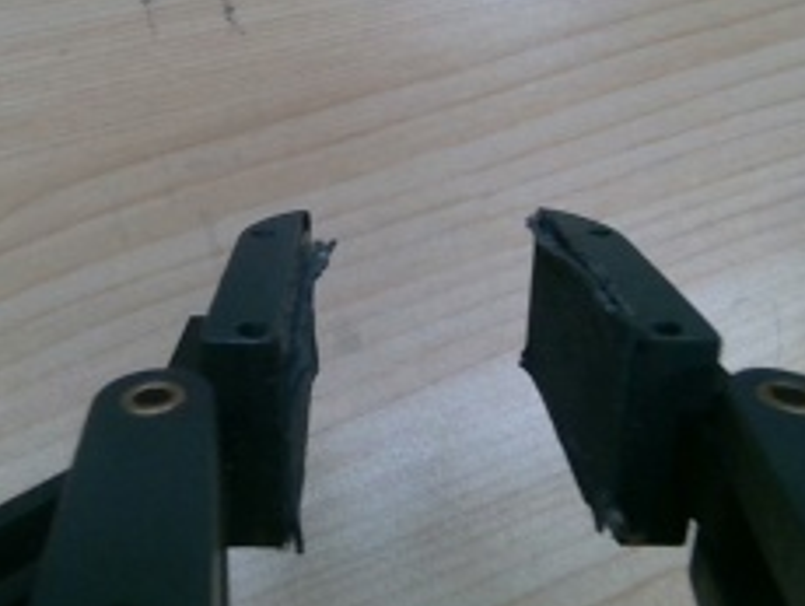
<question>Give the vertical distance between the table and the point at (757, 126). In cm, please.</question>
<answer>It's 0.0 cm up.</answer>
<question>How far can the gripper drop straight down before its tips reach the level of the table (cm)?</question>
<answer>The drop is 4.7 cm.</answer>
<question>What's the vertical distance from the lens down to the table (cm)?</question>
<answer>The camera is at 14.7 cm.</answer>
